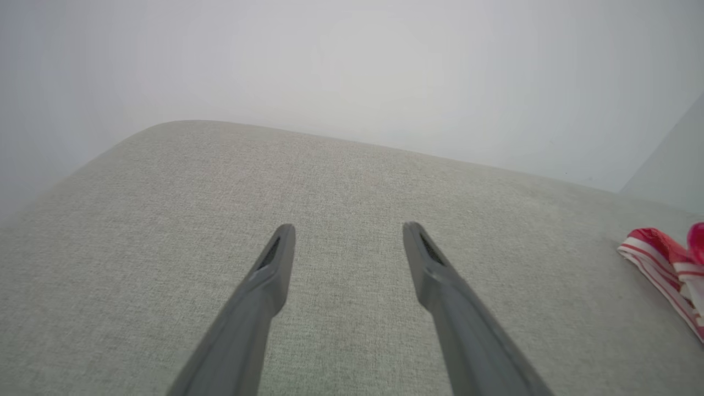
Operator: At what distance from the camera does the spot at (609, 33) appear? Give it in cm. Round it. Don't use digits.
Robot: Forty-eight centimetres.
Operator: between the spot at (597, 39) and the spot at (494, 381) which is further from camera
Robot: The spot at (597, 39).
Operator: need distance the spot at (375, 152) to the spot at (140, 73)
Give it in cm. Round it. Don't use digits.
Robot: Fifty-two centimetres.
Operator: The spot at (375, 152) — depth? Give it in cm. Round it. Don't use digits.
Robot: Forty-one centimetres.
Operator: From where this photo was taken, how far away is the spot at (140, 73)? Give it in cm. Round it. Don't use digits.
Robot: Fifty-five centimetres.
Operator: From where this photo was taken, how far away is the spot at (356, 53)? Give it in cm. Round it. Don't use digits.
Robot: Fifty-two centimetres.
